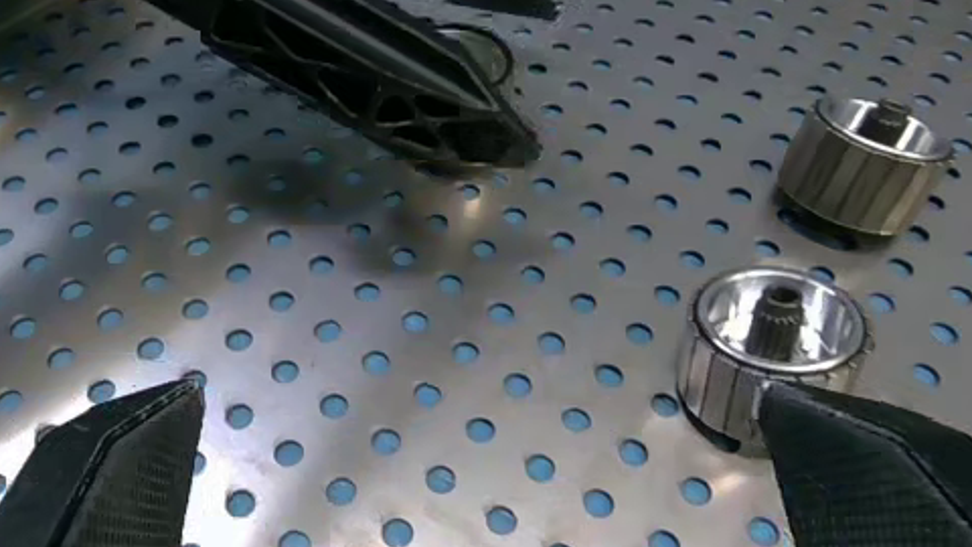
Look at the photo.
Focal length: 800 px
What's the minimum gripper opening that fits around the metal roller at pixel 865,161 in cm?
I'd estimate 3.5 centimetres.
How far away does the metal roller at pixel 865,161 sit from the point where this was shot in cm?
Maybe 19.7 centimetres.
